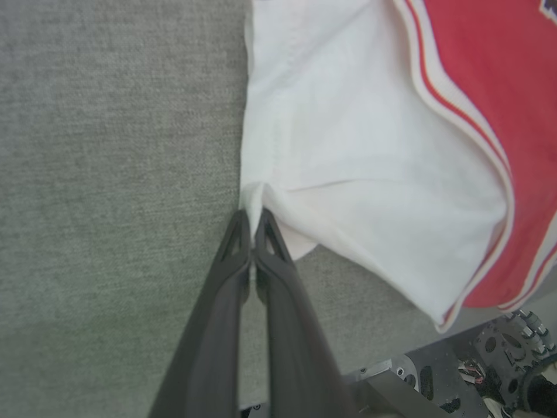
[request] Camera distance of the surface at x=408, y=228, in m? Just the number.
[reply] 0.12
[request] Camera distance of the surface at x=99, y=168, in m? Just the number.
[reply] 0.08
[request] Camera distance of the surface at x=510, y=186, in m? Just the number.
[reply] 0.14
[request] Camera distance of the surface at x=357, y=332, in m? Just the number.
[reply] 0.14
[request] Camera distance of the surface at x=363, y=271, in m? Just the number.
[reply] 0.13
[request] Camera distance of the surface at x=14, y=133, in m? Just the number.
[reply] 0.07
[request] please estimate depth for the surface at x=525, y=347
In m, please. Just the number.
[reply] 0.47
